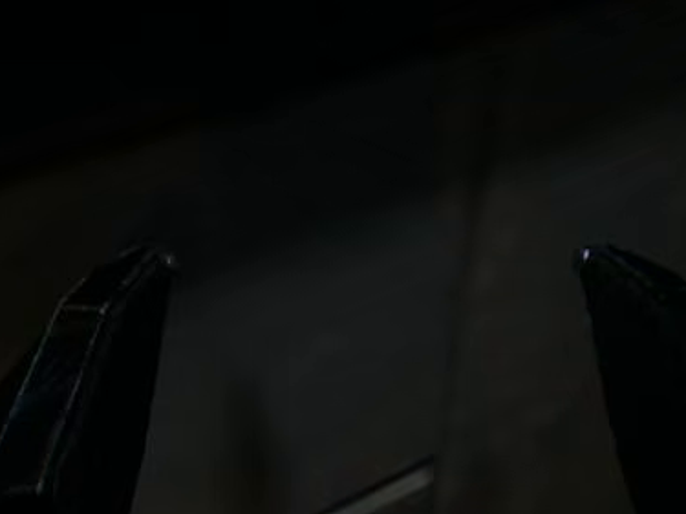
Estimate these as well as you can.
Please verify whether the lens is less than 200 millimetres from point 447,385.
No.
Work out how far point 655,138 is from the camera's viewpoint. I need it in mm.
236 millimetres from the camera.
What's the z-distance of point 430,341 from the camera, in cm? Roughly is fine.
24 centimetres or so.
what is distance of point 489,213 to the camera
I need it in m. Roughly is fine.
Roughly 0.22 metres from the viewpoint.
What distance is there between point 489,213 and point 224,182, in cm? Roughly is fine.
Roughly 9 centimetres.
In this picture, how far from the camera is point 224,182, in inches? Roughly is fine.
Approximately 6 inches.
